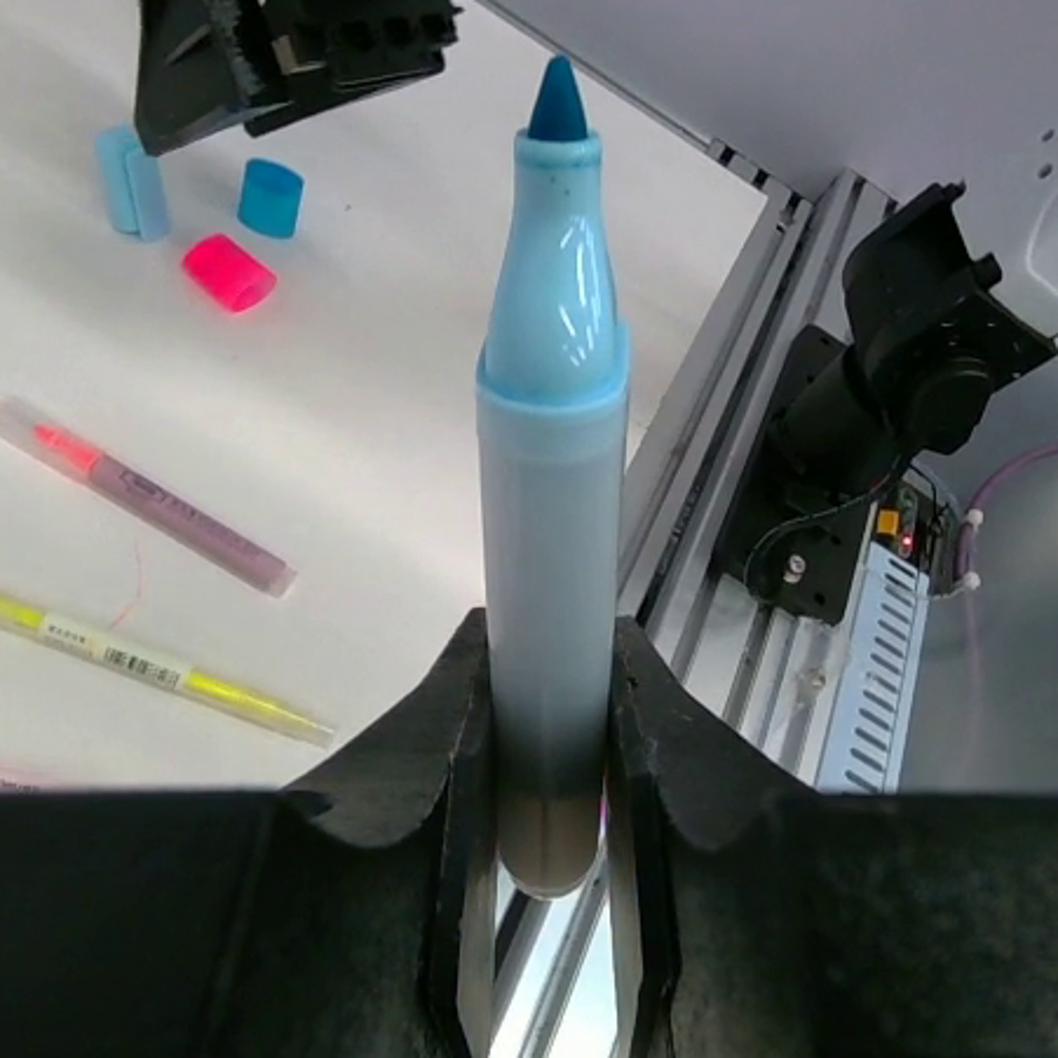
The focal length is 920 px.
Edge to edge, the light blue cap @ (x=270, y=186) spans 25 mm.
The span of the pale-blue marker @ (x=552, y=371) from edge to edge is 13 mm.
The pink cap @ (x=233, y=277) and the pink-ended black marker @ (x=15, y=418) differ in depth, and the closer of them is the pink-ended black marker.
